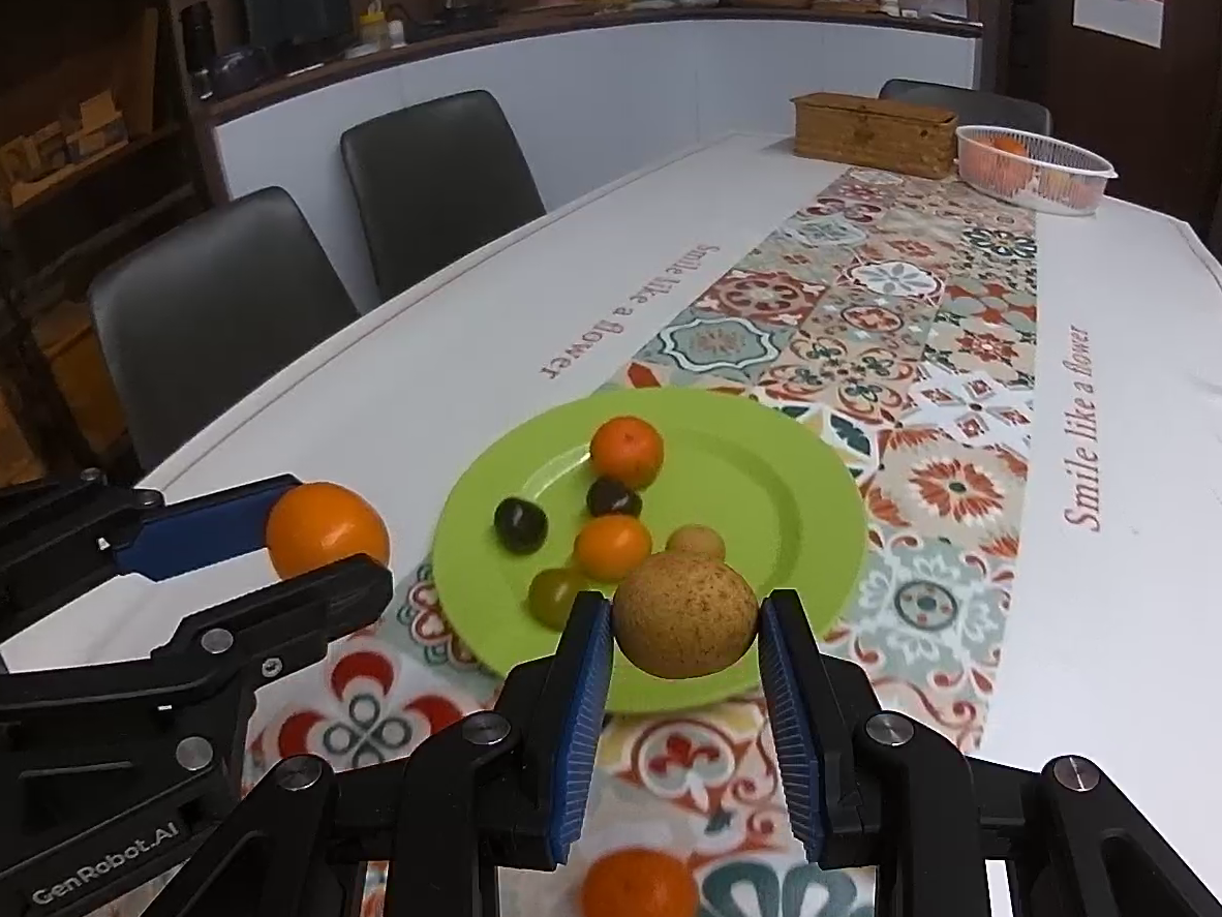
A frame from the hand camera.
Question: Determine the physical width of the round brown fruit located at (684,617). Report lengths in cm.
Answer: about 2.6 centimetres

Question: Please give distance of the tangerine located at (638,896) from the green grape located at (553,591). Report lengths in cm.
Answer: about 14.0 centimetres

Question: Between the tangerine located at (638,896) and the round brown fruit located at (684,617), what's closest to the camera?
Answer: the round brown fruit

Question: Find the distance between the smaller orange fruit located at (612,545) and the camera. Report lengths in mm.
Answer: about 291 millimetres

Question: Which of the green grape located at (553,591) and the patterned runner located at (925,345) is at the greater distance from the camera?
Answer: the patterned runner

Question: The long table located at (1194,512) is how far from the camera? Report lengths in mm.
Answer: about 314 millimetres

